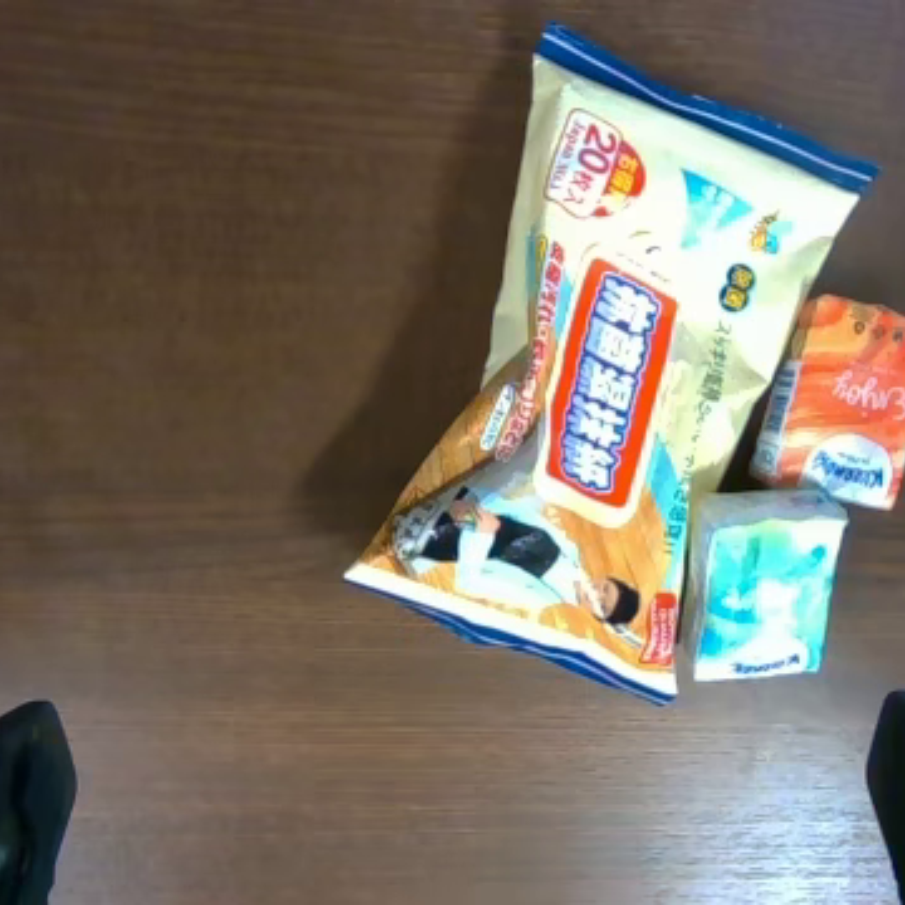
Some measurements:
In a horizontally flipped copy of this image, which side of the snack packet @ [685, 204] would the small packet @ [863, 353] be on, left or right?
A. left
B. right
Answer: A
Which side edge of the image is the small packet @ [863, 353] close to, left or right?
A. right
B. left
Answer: A
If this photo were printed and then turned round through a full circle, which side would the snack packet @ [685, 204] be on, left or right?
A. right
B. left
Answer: A
